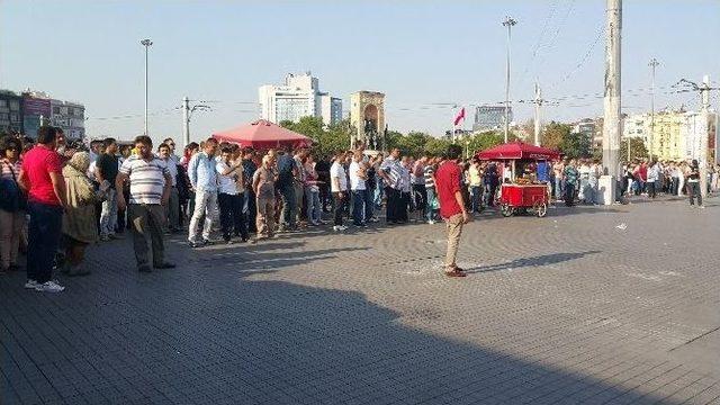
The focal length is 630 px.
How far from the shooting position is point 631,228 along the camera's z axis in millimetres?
15375

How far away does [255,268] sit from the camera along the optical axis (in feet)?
31.3

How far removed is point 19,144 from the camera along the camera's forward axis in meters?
9.77

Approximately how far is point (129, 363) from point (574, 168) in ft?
66.4

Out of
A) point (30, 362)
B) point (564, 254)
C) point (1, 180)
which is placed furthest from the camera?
point (564, 254)

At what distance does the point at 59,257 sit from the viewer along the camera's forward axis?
31.7ft

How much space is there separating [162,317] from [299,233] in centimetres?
717

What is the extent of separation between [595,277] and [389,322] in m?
4.04

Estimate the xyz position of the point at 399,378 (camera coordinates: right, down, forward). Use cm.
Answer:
(32, 140, 500)

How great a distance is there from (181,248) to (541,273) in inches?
250

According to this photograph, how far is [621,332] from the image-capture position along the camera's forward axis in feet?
21.1

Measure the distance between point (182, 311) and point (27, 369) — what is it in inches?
80.4

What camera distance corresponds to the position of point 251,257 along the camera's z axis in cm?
1053

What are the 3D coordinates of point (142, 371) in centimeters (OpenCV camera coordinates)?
(-174, 136, 503)

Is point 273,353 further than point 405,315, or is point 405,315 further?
point 405,315

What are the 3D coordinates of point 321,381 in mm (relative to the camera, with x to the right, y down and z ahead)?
(-302, 1396, 4883)

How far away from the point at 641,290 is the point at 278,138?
427 inches

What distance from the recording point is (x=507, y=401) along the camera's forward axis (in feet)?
15.1

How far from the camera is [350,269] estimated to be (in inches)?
376

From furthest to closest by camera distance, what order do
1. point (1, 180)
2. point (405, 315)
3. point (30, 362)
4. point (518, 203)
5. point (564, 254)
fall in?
point (518, 203)
point (564, 254)
point (1, 180)
point (405, 315)
point (30, 362)

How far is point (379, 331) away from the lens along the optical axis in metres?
6.29

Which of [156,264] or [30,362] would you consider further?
[156,264]

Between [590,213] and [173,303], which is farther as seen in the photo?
[590,213]
